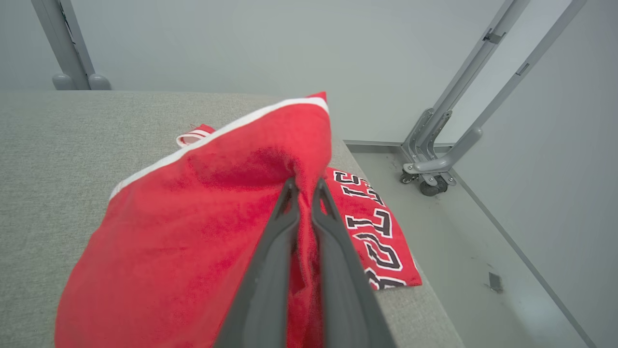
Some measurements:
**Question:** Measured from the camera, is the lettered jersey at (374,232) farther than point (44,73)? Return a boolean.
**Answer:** false

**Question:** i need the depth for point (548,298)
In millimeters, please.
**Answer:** approx. 557 mm

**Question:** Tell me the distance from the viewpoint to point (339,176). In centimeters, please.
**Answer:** approx. 28.0 cm

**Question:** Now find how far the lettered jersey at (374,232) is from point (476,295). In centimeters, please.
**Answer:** approx. 51.8 cm

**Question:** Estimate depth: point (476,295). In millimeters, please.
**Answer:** approx. 554 mm

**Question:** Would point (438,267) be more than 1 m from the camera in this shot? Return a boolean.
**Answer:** false

